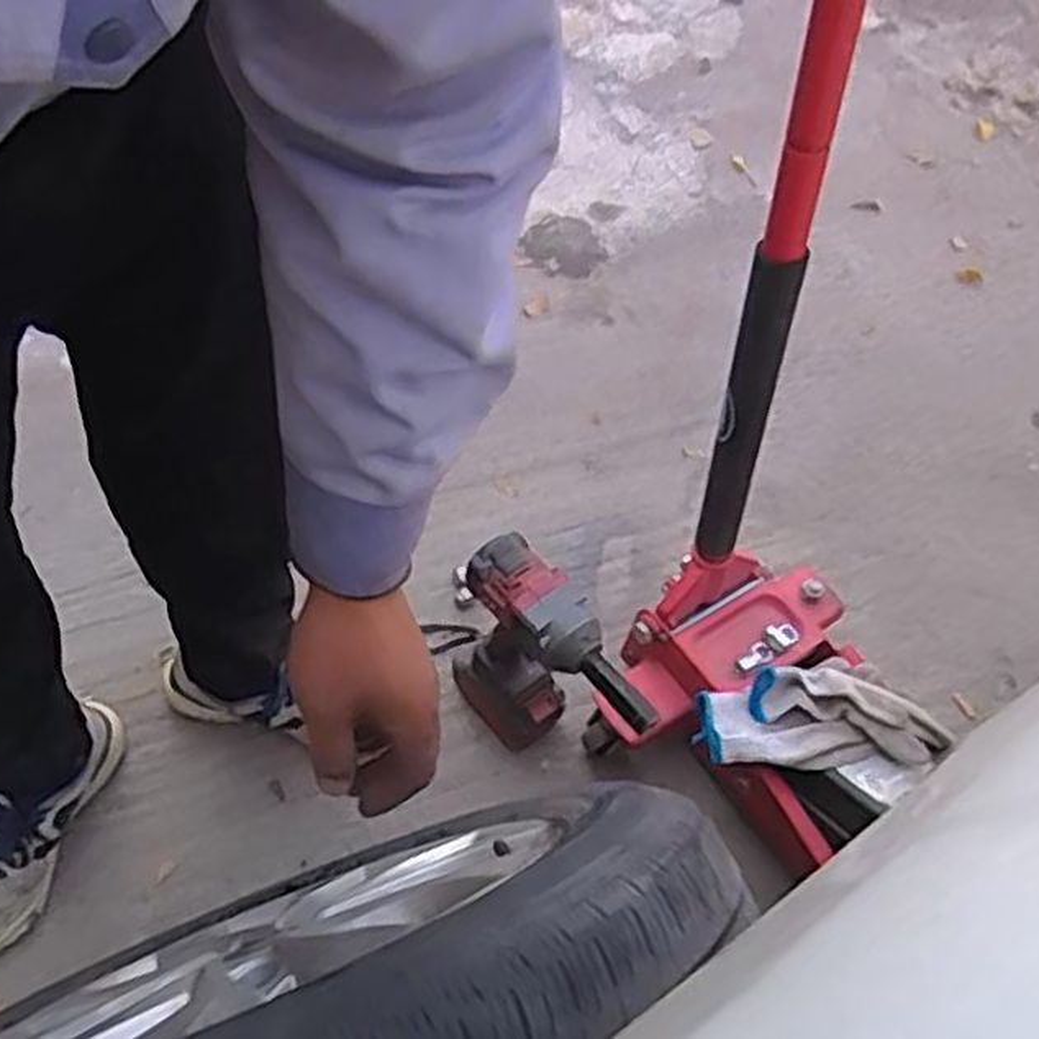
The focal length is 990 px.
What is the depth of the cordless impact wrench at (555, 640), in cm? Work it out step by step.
Edge pixels: (516, 531), (636, 731)
True span across the view ~ 24.2 cm
Span in the image = sqrt((636 - 516)**2 + (731 - 531)**2) = 233 px
Depth = focal length * true span / span in the image = 990 * 24.2 / 233 = 102.8 cm
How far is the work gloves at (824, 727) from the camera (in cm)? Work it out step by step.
Edge pixels: (702, 691), (935, 765)
True span across the view ~ 24.0 cm
Span in the image = sqrt((935 - 702)**2 + (765 - 691)**2) = 244 px
Depth = focal length * true span / span in the image = 990 * 24.0 / 244 = 97.4 cm
